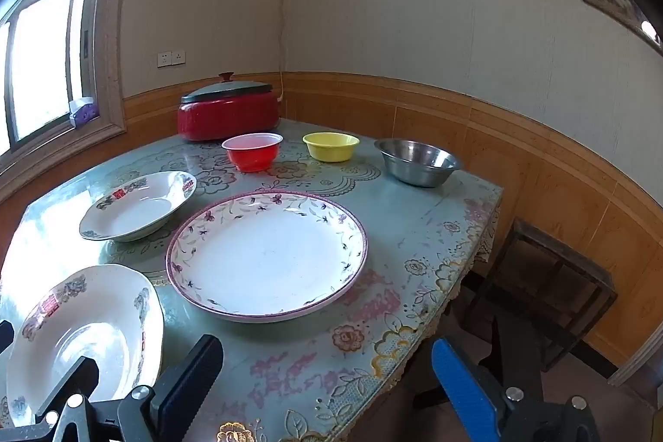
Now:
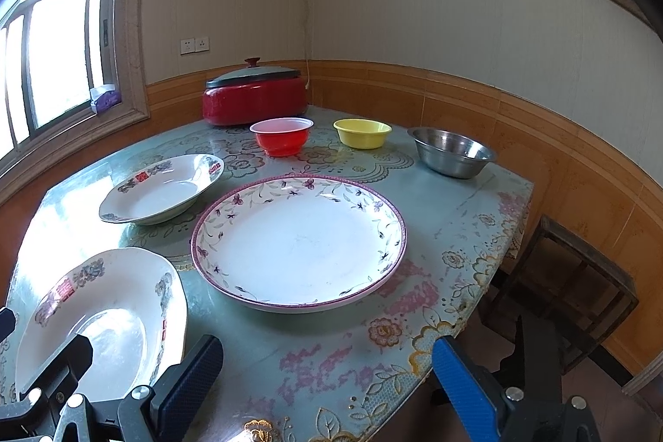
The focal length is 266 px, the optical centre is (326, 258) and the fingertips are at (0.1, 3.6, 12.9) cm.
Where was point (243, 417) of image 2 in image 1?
[218, 420]
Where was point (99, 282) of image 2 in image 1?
[82, 297]
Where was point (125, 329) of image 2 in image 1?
[108, 342]
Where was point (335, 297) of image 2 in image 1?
[299, 307]
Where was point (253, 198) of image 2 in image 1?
[224, 214]
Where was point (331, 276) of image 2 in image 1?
[296, 288]
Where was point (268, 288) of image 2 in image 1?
[237, 300]
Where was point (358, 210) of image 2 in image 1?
[323, 223]
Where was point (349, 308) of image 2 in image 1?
[313, 316]
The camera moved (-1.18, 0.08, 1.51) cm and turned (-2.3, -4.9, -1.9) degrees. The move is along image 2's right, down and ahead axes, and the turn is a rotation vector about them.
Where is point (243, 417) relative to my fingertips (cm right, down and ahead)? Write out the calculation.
In image 1: (218, 420)
Lens distortion: too large to triangulate
Depth by eye ≈ 14.5 cm
Right of the camera ≈ -5.5 cm
Down from the camera ≈ 10.3 cm
From the fingertips = (right, down, depth) − fingertips = (-5.5, 10.3, 14.5) − (0.1, 3.6, 12.9) = (-5.6, 6.7, 1.6) cm
Between the fingers? no
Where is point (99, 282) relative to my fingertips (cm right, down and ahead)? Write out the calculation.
In image 1: (82, 297)
Lens distortion: too large to triangulate
Depth by eye ≈ 18.8 cm
Right of the camera ≈ -22.2 cm
Down from the camera ≈ 2.3 cm
From the fingertips = (right, down, depth) − fingertips = (-22.2, 2.3, 18.8) − (0.1, 3.6, 12.9) = (-22.3, -1.3, 5.9) cm
Between the fingers? no
